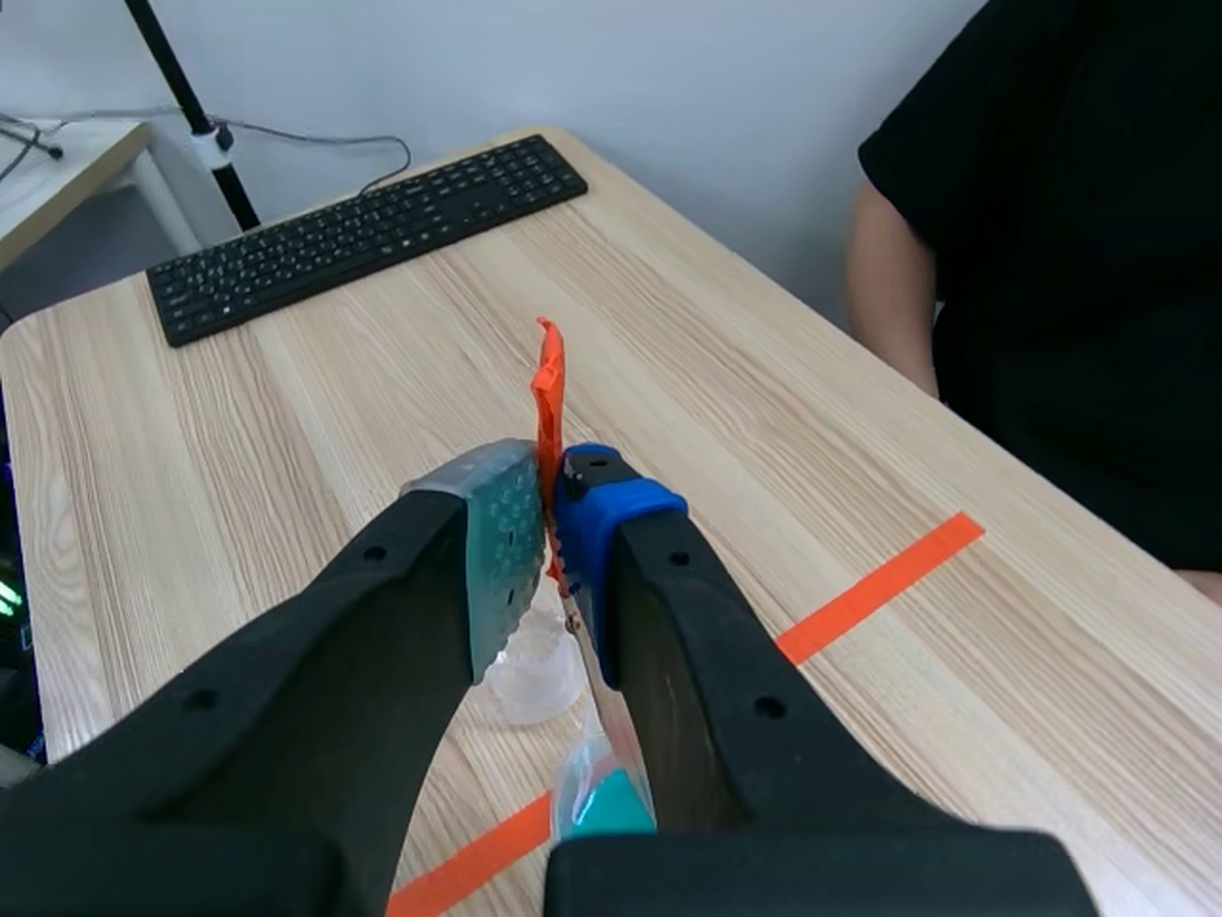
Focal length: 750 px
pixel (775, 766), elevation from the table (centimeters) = 35.2
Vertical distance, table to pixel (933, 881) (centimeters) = 36.3
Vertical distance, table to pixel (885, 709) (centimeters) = 0.0
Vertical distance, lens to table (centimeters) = 41.4
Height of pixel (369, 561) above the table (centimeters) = 34.2
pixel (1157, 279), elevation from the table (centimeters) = 7.0
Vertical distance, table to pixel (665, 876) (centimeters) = 36.5
